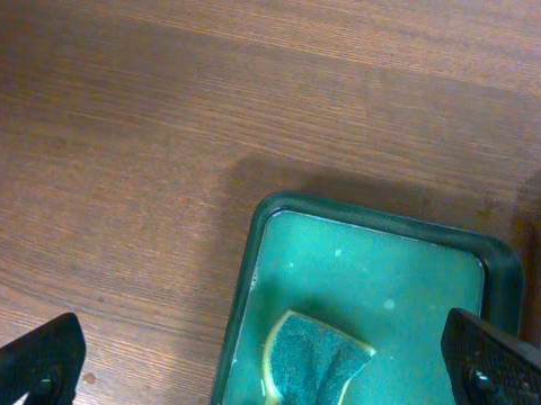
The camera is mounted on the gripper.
At what distance from the camera does the spot at (133,255) appear? Measure in metres. Roughly 0.301 meters from the viewpoint.
How far away from the viewer does the spot at (399,131) sit? Measure in metres. 0.323 meters.
How far from the camera would you say the spot at (438,128) is? Measure in metres. 0.323 meters from the camera.
Let me know whether the spot at (28,268) is farther from the camera than 0.66 meters. Write 1 for yes and 0 for no. 0
what depth is the spot at (99,318) at
Measure in metres. About 0.289 meters from the camera.
The spot at (138,351) — depth? Measure in metres. Somewhere near 0.282 meters.
